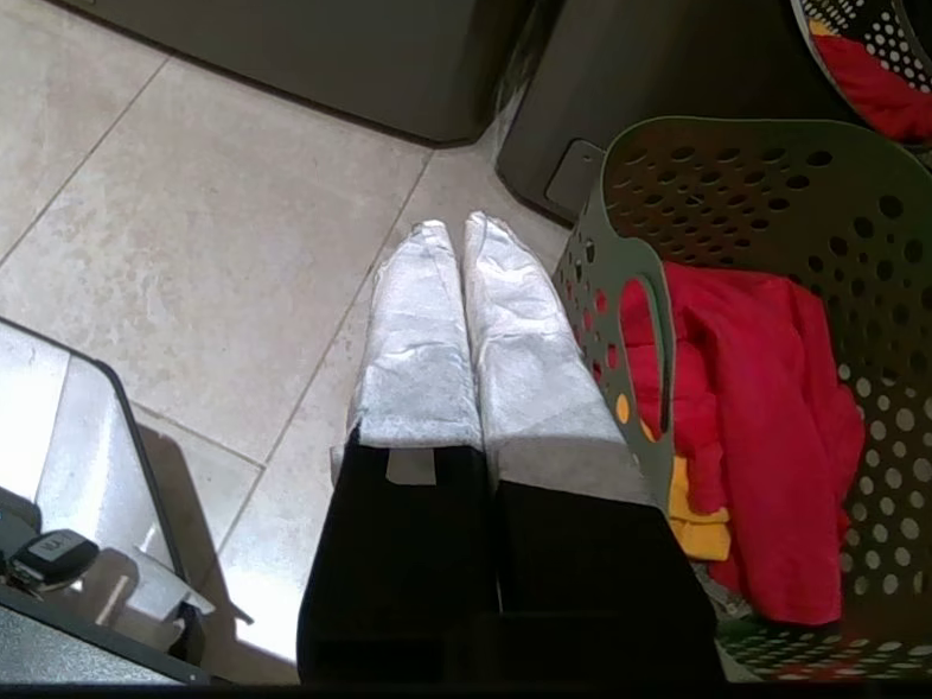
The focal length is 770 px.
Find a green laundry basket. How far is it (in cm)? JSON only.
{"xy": [795, 198], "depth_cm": 64.5}
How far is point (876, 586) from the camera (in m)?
0.608
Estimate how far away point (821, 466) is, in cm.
61.7
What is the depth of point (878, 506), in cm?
61.4
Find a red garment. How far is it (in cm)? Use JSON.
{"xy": [767, 418], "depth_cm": 61.6}
